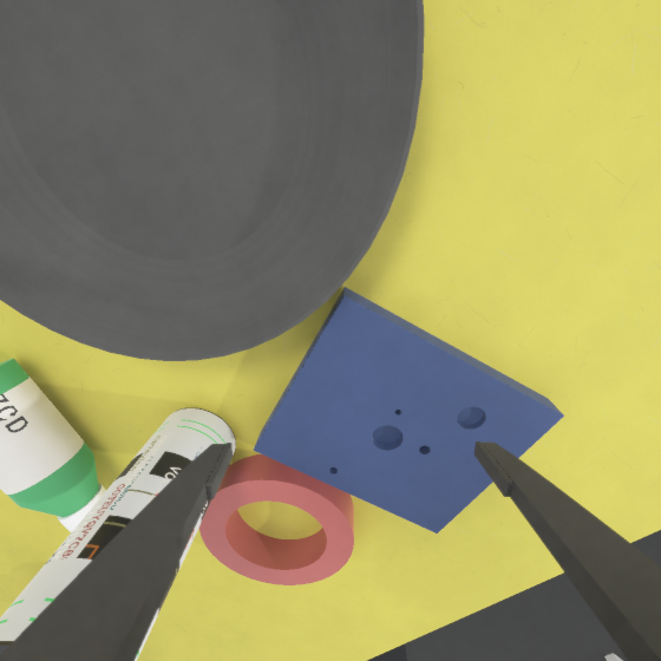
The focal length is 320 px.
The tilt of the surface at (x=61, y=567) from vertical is 0 degrees.
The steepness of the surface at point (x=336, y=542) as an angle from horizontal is 0 degrees.
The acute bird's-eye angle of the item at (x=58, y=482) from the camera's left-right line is 69 degrees.
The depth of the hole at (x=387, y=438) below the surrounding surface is 6 millimetres.
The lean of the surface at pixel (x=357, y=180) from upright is 57 degrees.
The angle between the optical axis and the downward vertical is 24 degrees.
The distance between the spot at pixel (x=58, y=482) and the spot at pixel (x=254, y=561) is 150 millimetres.
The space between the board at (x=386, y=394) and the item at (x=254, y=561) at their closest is 4 millimetres.
